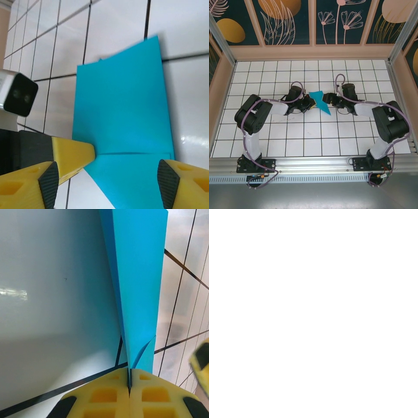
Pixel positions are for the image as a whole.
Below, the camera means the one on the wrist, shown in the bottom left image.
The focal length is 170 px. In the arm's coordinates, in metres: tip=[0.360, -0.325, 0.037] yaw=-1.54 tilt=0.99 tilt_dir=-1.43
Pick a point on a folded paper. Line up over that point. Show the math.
Folded paper: pixel (139, 274)
Going straight down, the gripper lands at: (94, 360)
Offset right in the picture ≈ 0.042 m
Offset up in the picture ≈ 0.049 m
Picture right, in the arm's axes = (cos(yaw), sin(yaw)) = (cos(-1.54), sin(-1.54)) = (0.031, -1.000)
Picture up, in the arm's axes = (-sin(yaw), cos(yaw)) = (1.000, 0.031)
Move = offset right × picture right + offset up × picture up = 0.042 × (0.031, -1.000) + 0.049 × (1.000, 0.031) = (0.050, -0.040) m
Goal = tip + move = (0.360, -0.325) + (0.050, -0.040) = (0.410, -0.365) m
Distance to move = √(0.050² + (-0.040)²) = 0.064 m
Already lined up (within 0.02 m)? 0.064 ≥ 0.02, so no
